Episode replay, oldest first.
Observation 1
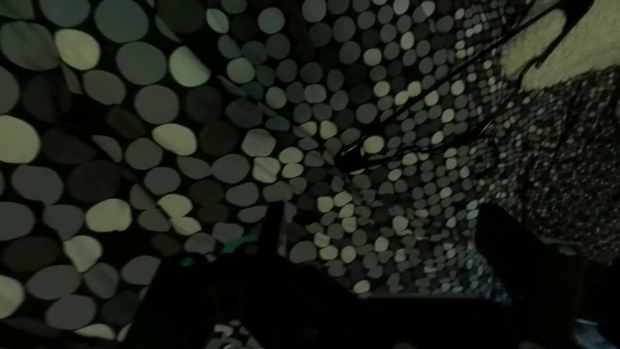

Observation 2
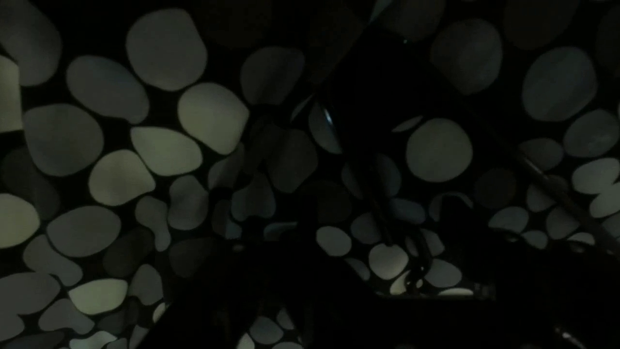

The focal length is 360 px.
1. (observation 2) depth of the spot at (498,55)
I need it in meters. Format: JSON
{"result_m": 0.14}
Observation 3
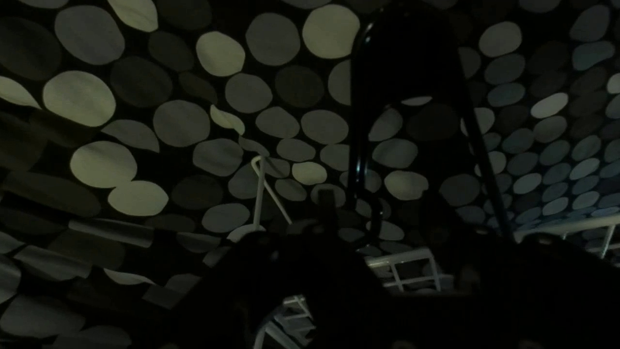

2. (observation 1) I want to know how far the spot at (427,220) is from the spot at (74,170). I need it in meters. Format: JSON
{"result_m": 0.53}
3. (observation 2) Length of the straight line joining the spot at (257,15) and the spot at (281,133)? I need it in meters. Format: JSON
{"result_m": 0.05}
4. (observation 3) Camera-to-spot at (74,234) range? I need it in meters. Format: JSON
{"result_m": 0.42}
